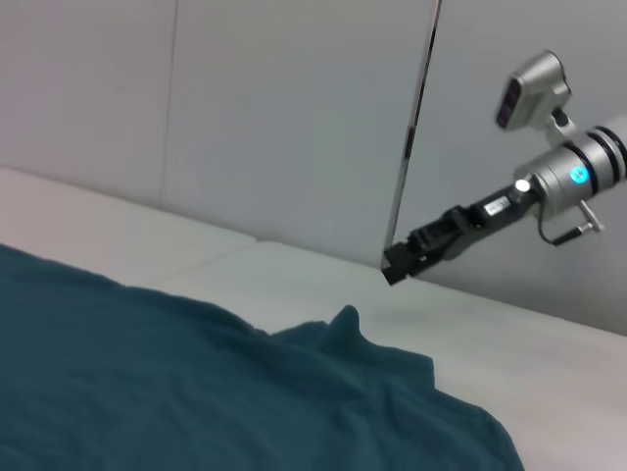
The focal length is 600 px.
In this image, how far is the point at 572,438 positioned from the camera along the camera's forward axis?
1.525 feet

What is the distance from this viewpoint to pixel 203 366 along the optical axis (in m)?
0.474

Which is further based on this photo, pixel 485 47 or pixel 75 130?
pixel 75 130

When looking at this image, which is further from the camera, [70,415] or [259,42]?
[259,42]

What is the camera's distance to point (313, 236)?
2.818 feet

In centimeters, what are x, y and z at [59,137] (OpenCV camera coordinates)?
(-40.7, -16.7, 99.1)

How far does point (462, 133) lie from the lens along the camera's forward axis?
753 millimetres

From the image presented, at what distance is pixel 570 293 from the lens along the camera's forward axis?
75.0cm

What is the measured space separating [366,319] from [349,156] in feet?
0.871

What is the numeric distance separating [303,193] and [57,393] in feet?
1.645

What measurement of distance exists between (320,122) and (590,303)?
41.5 centimetres

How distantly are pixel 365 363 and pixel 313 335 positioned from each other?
6.0 centimetres

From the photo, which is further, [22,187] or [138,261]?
[22,187]

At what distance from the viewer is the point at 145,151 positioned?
3.072 ft

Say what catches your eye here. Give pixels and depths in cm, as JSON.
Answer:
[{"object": "pale wall", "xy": [275, 129], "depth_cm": 84.6}, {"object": "sleeve", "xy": [343, 329], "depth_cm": 53.0}]

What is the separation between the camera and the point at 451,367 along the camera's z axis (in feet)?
1.819

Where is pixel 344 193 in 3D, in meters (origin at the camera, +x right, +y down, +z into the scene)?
(0.052, -0.063, 0.827)

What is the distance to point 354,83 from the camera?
790 millimetres
